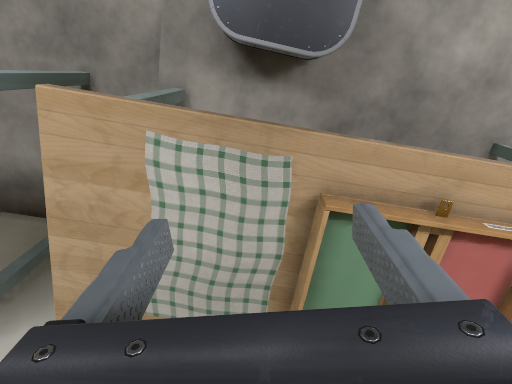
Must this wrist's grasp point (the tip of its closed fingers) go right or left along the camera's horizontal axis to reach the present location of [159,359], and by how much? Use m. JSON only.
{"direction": "left", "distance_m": 0.022}

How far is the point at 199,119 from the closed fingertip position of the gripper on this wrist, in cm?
42.1

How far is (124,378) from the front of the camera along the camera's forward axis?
0.061 meters

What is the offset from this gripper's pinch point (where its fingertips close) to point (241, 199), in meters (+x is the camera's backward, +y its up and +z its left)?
(-0.433, 0.004, 0.030)

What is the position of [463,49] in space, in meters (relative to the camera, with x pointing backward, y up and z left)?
(-1.226, 0.563, -0.820)

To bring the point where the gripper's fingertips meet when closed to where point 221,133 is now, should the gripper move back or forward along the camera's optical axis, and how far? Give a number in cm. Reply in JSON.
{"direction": "forward", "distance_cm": 38.9}

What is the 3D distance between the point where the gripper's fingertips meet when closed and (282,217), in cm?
44.9

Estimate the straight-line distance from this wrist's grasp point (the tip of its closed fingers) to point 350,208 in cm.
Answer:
40.7

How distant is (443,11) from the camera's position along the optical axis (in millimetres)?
1180

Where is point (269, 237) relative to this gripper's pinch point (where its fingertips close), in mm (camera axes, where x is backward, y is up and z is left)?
(-462, -73, -25)

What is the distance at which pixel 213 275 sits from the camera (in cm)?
66.0

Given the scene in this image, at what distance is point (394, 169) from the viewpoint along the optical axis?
0.570 meters

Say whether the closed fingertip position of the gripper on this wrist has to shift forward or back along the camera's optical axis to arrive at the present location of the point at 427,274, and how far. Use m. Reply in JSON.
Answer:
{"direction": "back", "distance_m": 0.063}

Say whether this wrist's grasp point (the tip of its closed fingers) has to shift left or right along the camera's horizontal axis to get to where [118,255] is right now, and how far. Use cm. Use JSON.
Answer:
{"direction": "left", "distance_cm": 6.0}

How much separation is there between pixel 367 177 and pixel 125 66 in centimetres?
113.8

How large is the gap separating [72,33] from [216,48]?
579 millimetres

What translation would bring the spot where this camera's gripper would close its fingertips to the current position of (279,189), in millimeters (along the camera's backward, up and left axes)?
(-425, 24, -42)

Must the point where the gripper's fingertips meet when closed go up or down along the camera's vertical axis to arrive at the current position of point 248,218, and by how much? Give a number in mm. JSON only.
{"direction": "down", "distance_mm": 33}

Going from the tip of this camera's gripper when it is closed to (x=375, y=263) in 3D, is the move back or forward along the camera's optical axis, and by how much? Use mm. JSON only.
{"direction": "back", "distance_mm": 35}

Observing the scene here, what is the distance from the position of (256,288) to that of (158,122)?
39.4 centimetres
